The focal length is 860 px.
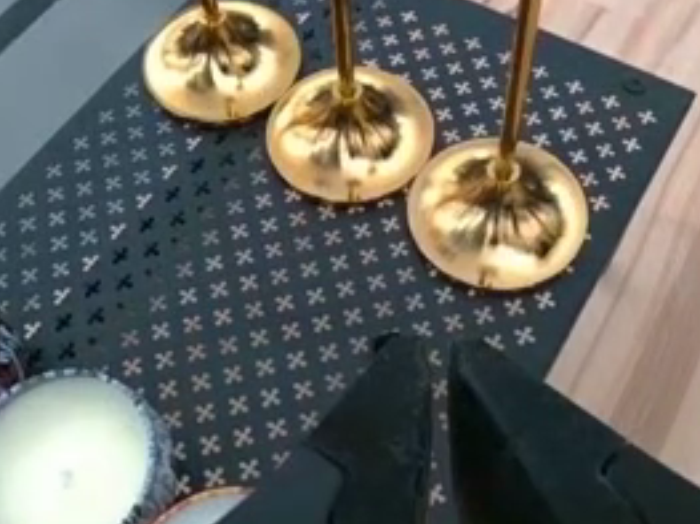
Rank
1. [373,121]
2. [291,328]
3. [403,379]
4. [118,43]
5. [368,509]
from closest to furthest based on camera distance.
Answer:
[368,509]
[403,379]
[291,328]
[373,121]
[118,43]

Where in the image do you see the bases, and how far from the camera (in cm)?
[499, 211], 31.3 cm

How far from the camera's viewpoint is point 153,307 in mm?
316

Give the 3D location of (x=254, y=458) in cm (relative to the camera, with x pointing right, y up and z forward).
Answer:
(-3.1, -6.5, 28.7)

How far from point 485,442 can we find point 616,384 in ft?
1.239

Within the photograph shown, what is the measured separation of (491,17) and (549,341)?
157mm

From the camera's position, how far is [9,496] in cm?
25.1

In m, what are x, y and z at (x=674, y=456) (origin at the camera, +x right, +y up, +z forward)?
(0.158, -0.094, 0.419)

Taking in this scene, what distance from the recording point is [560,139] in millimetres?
344

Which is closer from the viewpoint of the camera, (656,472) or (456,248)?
(656,472)

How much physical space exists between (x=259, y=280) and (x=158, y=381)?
2.02 inches

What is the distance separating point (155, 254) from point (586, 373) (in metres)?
0.234

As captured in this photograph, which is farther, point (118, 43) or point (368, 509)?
point (118, 43)

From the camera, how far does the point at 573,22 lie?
0.560 meters

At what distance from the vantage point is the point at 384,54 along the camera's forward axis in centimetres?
37.1

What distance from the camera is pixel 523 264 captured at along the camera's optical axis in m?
0.310

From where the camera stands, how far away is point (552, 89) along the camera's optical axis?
358mm

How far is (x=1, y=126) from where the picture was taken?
5.192 ft
